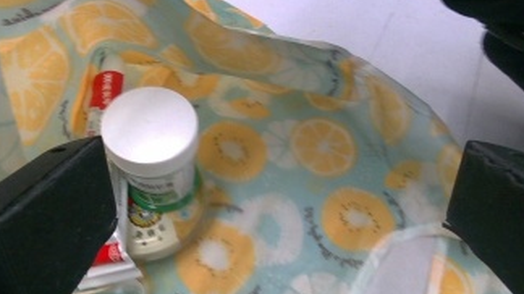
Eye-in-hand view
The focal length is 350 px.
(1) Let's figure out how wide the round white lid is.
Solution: Maybe 4.0 cm.
